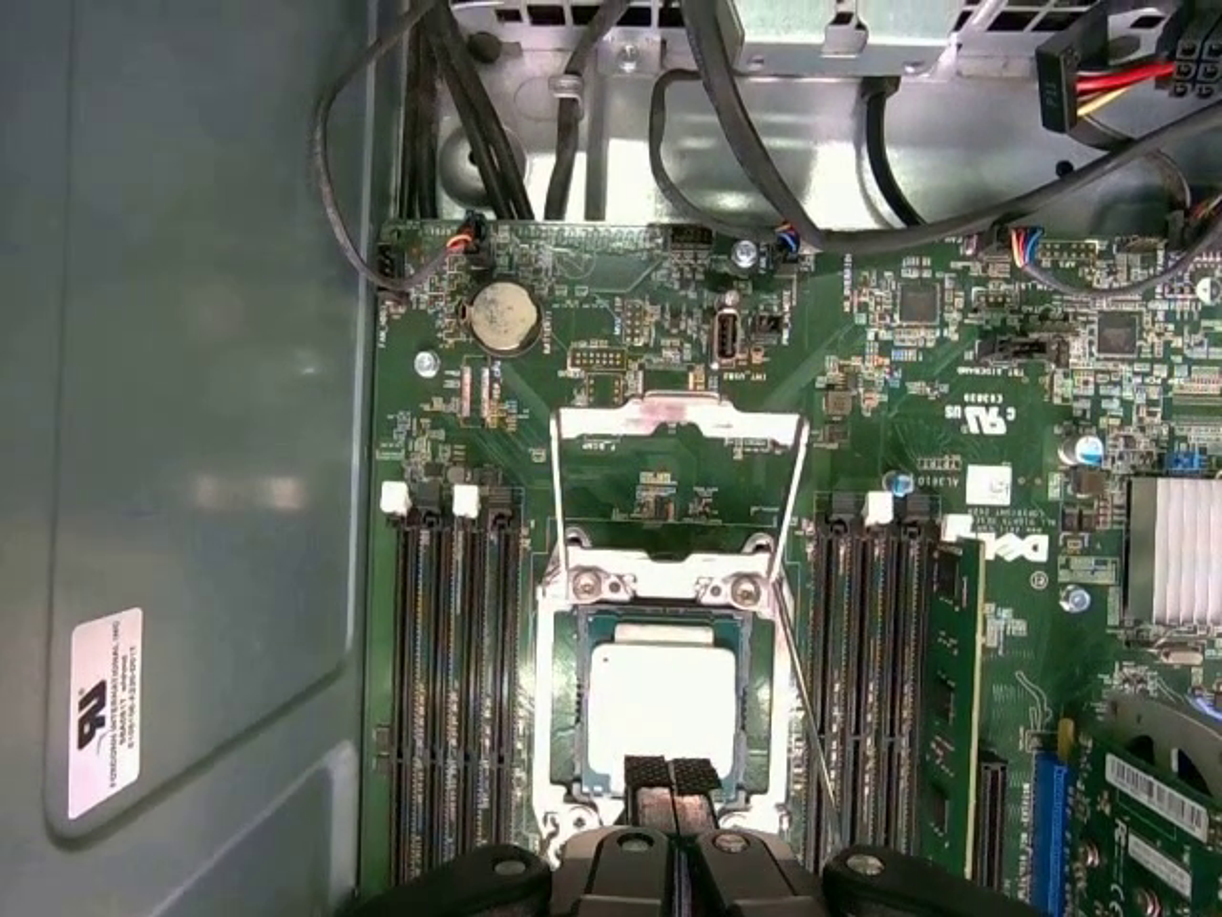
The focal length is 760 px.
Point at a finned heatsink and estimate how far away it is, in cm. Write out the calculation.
Position in the image: (1173, 511)
Edge pixels: (1174, 478), (1174, 625)
Apparent span = 625 − 478 = 147 px
True span ≈ 4.2 cm
Depth = focal length × true span / apparent span = 760 × 4.2 / 147 = 21.7 cm
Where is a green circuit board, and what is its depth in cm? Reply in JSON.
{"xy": [930, 363], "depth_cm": 22.3}
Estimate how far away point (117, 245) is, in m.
0.119
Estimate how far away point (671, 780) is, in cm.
14.1
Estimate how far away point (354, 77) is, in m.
0.204
